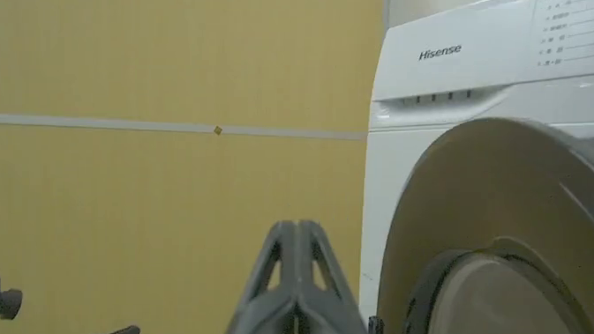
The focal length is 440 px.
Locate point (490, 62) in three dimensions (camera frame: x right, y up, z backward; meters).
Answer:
(0.199, 0.107, -0.459)

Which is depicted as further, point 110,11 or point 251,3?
point 251,3

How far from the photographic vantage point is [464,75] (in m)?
0.484

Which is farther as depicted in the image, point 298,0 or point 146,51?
point 298,0

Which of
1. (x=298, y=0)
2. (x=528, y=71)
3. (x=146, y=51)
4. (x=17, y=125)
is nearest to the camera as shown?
(x=528, y=71)

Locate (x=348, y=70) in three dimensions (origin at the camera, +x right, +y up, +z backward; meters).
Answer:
(0.142, 0.266, -1.235)

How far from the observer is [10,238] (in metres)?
0.825

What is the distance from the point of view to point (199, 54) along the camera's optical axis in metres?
1.019

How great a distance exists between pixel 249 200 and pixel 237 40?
0.388 meters

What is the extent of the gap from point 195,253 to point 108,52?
1.580 feet

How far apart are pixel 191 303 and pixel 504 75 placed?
33.25 inches

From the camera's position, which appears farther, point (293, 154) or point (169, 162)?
point (293, 154)

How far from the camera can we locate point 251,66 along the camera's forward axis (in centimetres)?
108.5

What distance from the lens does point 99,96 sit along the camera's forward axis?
2.969 ft

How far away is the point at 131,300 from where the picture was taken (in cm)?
94.5

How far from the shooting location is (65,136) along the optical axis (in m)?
0.882

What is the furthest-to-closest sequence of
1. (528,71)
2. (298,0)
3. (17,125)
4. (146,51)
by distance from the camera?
(298,0)
(146,51)
(17,125)
(528,71)

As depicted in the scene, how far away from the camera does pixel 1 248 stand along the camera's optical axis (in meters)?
0.816

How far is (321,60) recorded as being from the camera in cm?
118.9

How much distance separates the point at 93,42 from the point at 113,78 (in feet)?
0.257

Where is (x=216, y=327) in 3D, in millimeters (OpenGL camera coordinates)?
(-200, -401, -1038)

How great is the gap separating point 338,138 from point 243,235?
15.18 inches

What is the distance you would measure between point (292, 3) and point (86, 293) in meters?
0.848
